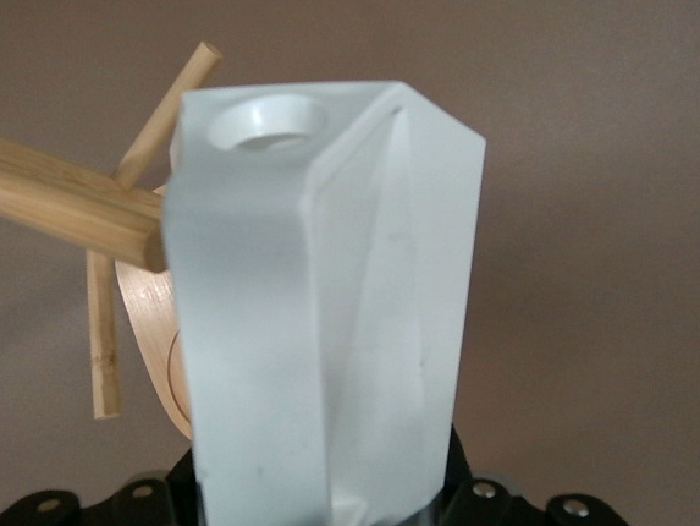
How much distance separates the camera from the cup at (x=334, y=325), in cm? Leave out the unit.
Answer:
8.9
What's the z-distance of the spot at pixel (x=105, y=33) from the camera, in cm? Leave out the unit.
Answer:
36.2
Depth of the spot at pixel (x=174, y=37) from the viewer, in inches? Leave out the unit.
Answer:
14.3
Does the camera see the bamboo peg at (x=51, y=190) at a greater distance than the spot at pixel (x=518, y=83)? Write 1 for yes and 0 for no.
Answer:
0
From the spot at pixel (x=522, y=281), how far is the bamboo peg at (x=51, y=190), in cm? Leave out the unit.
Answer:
34.3
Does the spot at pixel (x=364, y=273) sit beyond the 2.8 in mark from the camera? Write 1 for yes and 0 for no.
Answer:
1
